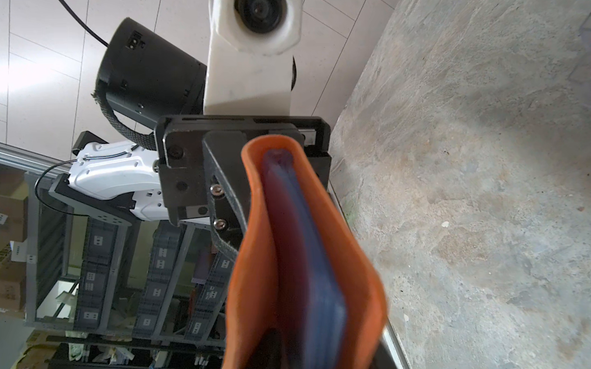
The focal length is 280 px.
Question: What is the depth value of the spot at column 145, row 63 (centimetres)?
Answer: 19.5 centimetres.

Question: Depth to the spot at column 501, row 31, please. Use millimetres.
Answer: 301 millimetres.

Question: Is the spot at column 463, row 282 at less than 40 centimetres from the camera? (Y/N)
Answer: Y.

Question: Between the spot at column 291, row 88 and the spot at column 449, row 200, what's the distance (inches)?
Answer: 9.3 inches.

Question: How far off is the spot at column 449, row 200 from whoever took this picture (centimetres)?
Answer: 30.1 centimetres.

